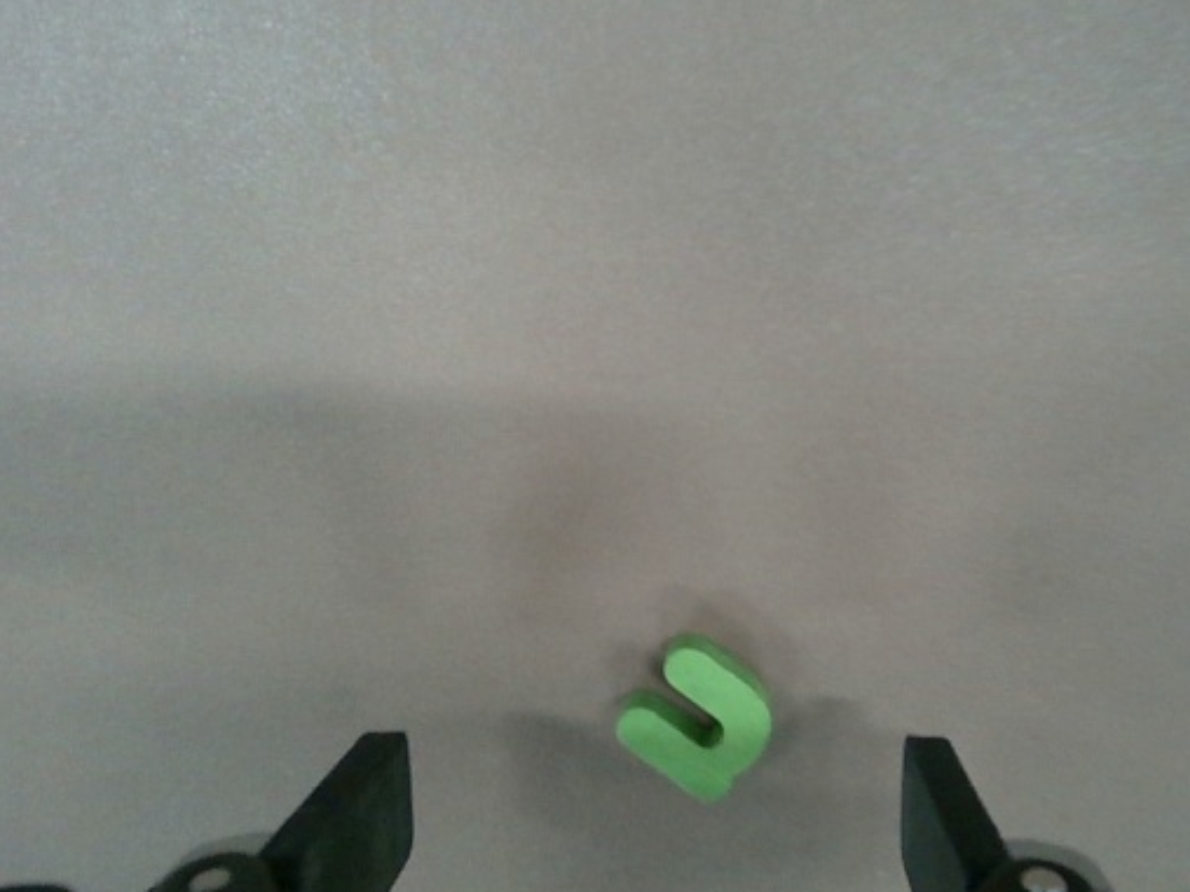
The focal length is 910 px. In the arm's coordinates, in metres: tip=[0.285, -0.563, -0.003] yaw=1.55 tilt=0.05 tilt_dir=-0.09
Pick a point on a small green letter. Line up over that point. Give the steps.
Small green letter: at (699, 717)
Going straight down, the gripper lands at: (658, 774)
Error right in the image ≈ 0.009 m
Error up in the image ≈ 0.011 m
Image right, in the arm's axes = (cos(yaw), sin(yaw)) = (cos(1.55), sin(1.55)) = (0.021, 1.000)
Image up, in the arm's axes = (-sin(yaw), cos(yaw)) = (-1.000, 0.021)
Move = error right × image right + error up × image up = 0.009 × (0.021, 1.000) + 0.011 × (-1.000, 0.021) = (-0.011, 0.009) m
Goal = tip + move = (0.285, -0.563) + (-0.011, 0.009) = (0.274, -0.554) m
Distance to move = √((-0.011)² + 0.009²) = 0.014 m
Lined up before the move (within 0.02 m)? 0.014 < 0.02, so yes
